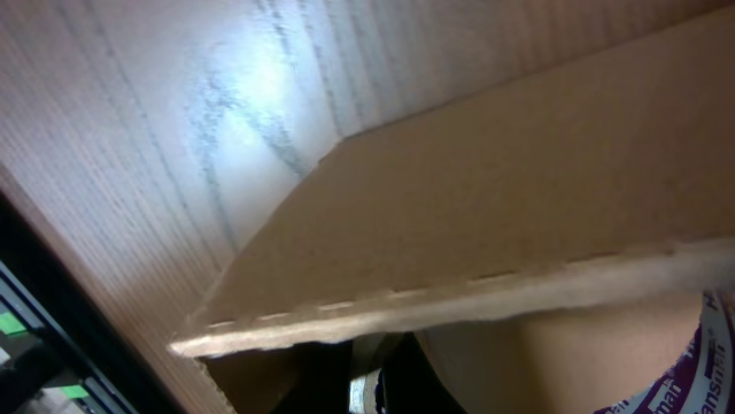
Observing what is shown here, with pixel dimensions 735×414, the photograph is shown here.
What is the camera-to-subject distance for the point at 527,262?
0.154ft

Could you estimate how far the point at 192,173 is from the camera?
17.2cm

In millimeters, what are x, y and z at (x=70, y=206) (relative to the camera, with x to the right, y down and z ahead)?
(-161, 1, 203)

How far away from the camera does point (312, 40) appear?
131 millimetres

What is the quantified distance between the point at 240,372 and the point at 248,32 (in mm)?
117

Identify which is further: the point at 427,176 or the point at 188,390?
the point at 188,390

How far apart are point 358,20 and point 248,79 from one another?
0.160 ft

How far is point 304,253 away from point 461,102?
0.269 feet

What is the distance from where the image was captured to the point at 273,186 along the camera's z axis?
0.539 feet

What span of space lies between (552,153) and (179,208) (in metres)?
0.171

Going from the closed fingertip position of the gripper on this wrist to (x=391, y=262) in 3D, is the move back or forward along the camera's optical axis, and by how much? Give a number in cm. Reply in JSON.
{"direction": "back", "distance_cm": 3.7}

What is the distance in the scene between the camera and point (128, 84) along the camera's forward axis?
6.21 inches

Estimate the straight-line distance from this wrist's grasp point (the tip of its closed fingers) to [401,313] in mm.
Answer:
50

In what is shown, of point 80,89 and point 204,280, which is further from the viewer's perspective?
point 204,280

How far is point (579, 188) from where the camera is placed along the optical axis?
0.185 feet

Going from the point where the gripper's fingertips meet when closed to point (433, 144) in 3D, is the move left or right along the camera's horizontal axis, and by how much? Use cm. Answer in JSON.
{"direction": "right", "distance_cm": 1.9}

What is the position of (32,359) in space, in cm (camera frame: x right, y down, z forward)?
(-20.9, 9.7, 23.4)

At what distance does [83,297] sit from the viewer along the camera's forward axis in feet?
0.787

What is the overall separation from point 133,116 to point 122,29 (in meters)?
0.036

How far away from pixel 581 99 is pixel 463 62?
4.7 centimetres

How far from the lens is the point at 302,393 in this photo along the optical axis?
0.062 m

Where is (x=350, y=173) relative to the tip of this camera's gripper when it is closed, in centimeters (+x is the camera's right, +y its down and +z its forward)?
(-0.3, -4.4, 0.8)

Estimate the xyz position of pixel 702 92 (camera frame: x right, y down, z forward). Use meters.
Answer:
(0.062, -0.021, 0.068)

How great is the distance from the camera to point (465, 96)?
0.128 metres

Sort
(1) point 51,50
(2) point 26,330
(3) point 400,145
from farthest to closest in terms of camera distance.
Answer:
(2) point 26,330
(1) point 51,50
(3) point 400,145

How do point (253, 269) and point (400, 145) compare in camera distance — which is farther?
point (400, 145)

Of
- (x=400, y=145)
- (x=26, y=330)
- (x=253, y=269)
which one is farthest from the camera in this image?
(x=26, y=330)
